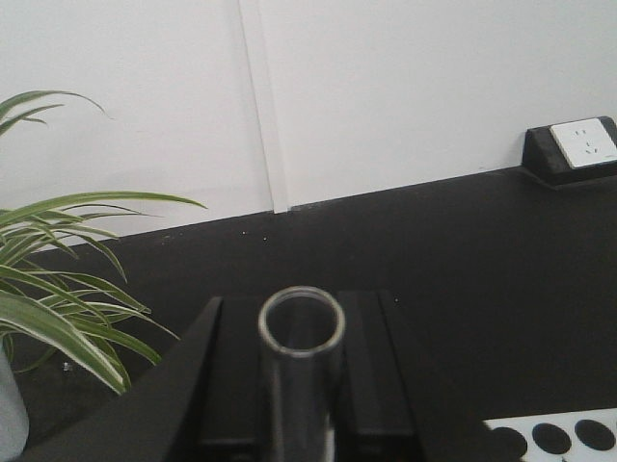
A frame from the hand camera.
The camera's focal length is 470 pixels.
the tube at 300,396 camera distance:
3 inches
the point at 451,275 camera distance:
24 inches
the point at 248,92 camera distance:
28 inches
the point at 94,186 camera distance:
30 inches
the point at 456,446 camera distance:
3 inches
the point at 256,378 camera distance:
3 inches
